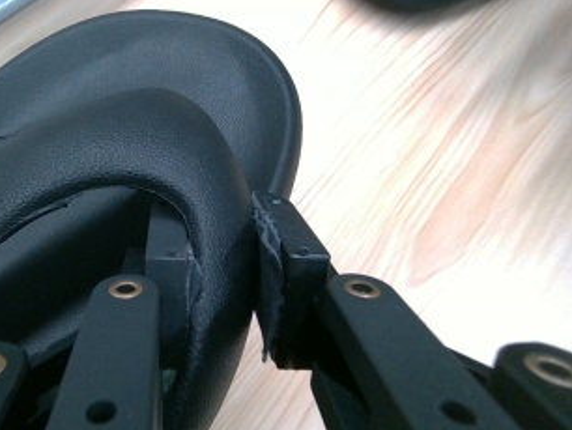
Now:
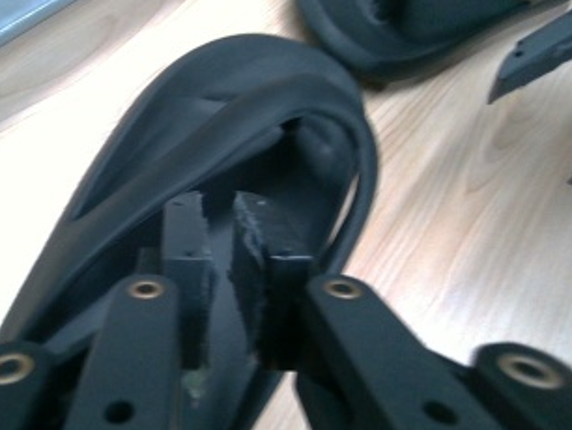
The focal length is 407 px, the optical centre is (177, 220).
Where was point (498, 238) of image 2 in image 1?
[555, 163]
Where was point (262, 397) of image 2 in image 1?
hidden
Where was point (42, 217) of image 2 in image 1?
hidden
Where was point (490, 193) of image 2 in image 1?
[547, 118]
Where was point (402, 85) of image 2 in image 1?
[448, 13]
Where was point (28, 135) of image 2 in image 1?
hidden
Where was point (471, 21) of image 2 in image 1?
out of view
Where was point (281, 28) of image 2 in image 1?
out of view
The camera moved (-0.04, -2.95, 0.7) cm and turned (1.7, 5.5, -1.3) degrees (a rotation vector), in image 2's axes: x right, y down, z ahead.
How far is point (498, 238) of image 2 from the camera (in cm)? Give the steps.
In image 1: (555, 163)
Lens distortion: small
Without the rotation = (555, 163) rotated by (-1.7, -5.5, 1.3) degrees = (488, 187)
Parallax in y = 187 - 238 = -51 px
Pixels from centre = 187 - 220 = -33 px
Depth = (focal length * move down - pixels from centre * move ahead) / parallax = (407 * (-2.95) - (-33) * 0.7) / (-51) = (-1200.65 - (-23.1)) / (-51) = -1177.55 / (-51) = 23.1 cm
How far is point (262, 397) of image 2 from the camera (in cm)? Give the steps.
In image 1: hidden, so can't triangulate
Depth: about 16.9 cm
